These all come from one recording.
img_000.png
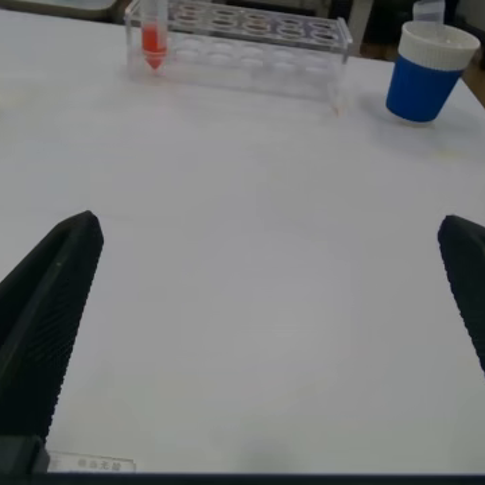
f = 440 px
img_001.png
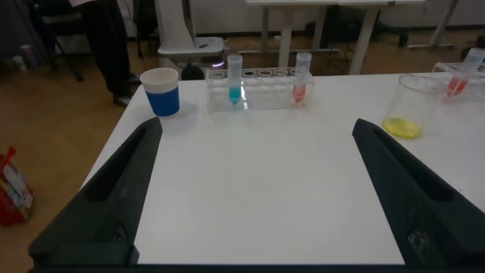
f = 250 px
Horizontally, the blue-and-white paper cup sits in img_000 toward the right.
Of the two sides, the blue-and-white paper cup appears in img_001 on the left.
